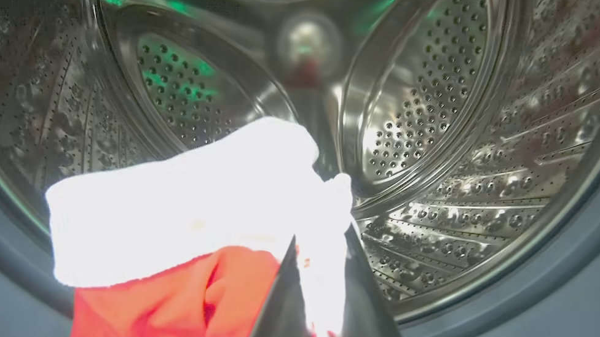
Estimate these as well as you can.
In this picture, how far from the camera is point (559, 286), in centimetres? The depth is 11.7 centimetres.
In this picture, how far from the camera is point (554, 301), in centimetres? The depth is 11.7 centimetres.
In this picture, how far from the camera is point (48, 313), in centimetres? The depth is 15.4 centimetres.
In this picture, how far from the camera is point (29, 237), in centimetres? The depth is 16.0 centimetres.
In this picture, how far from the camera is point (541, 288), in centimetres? The depth is 12.4 centimetres.
